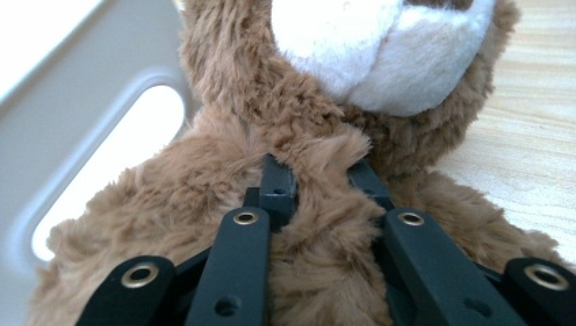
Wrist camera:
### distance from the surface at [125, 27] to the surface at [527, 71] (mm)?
about 255 millimeters

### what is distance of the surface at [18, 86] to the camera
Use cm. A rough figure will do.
about 9 centimeters

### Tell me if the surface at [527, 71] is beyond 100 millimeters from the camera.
yes

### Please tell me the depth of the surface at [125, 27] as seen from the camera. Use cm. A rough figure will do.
about 11 centimeters

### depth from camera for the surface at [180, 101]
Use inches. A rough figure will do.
about 6 inches

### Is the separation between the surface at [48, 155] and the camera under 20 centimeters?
yes

